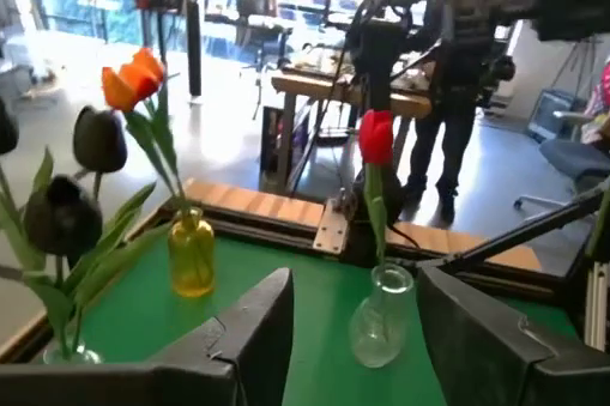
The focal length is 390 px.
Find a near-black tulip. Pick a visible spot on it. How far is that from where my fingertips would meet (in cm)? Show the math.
Where the fingertips would meet: at (356, 287), depth ≈ 11.0 cm
Near-black tulip: at (61, 213), depth ≈ 18.0 cm
Forward = object depth − fingertip depth = 18.0 − 11.0 = 7.0 cm
Right of the fingertips ≈ -13.1 cm
Down from the fingertips ≈ -2.2 cm
Straight-line distance = √(forward² + right² + down²) = √(7.0² + (-13.1)² + (-2.2)²) = 15.0 cm
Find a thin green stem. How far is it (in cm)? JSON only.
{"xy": [597, 231], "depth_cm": 57.9}
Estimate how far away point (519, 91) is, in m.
4.778
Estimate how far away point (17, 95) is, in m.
3.327
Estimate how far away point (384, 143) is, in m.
0.330
